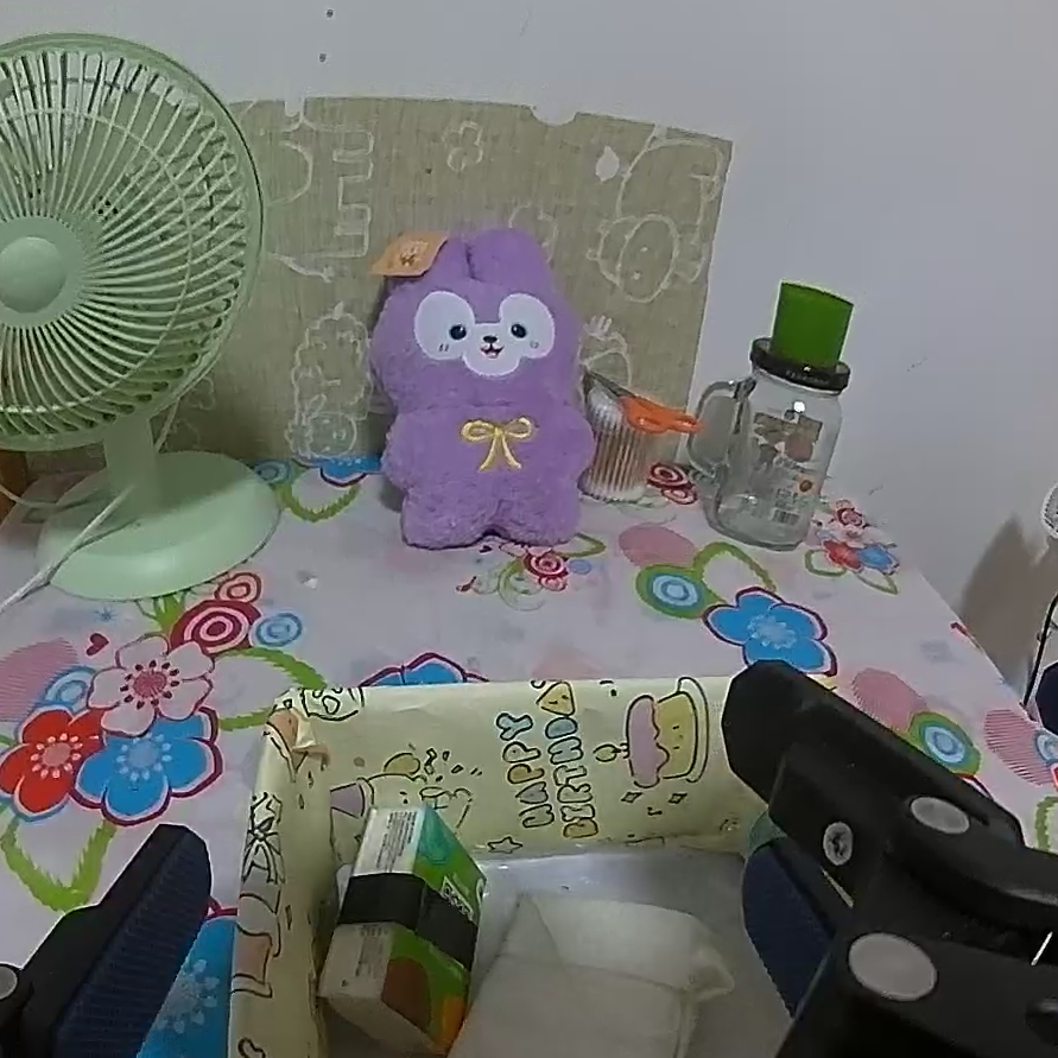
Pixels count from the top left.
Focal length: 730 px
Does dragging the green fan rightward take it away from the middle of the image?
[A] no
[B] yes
A
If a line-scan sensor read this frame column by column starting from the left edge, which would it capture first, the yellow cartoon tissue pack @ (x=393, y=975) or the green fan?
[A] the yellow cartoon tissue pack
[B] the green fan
B
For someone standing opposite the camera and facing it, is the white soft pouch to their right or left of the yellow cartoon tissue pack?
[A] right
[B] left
B
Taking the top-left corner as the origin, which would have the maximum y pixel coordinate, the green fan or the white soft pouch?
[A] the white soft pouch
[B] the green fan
A
